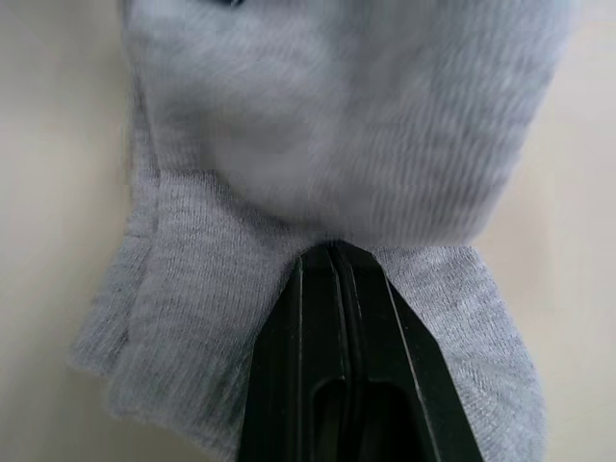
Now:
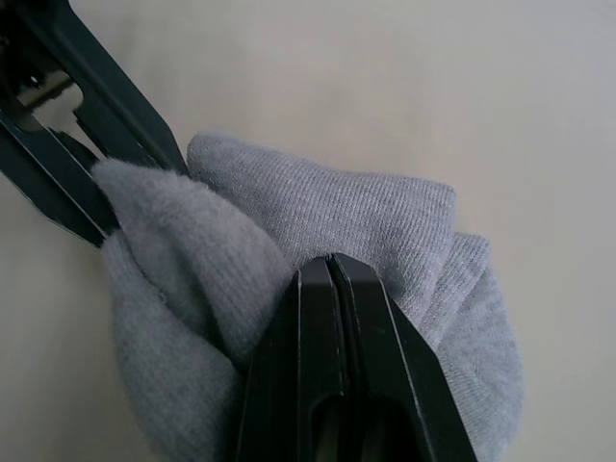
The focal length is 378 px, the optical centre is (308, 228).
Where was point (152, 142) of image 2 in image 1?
moved
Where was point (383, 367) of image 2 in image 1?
on the gripper
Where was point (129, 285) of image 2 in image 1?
moved
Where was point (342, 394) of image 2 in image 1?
on the gripper
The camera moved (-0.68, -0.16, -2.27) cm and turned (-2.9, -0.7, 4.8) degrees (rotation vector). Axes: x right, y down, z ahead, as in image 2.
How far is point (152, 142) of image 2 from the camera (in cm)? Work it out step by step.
Match in image 1: it moved, so can't triangulate
Depth by eye ≈ 8.9 cm
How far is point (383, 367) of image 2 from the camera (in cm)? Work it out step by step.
Match in image 1: it moves with the camera, so can't triangulate
Depth by eye ≈ 5.7 cm
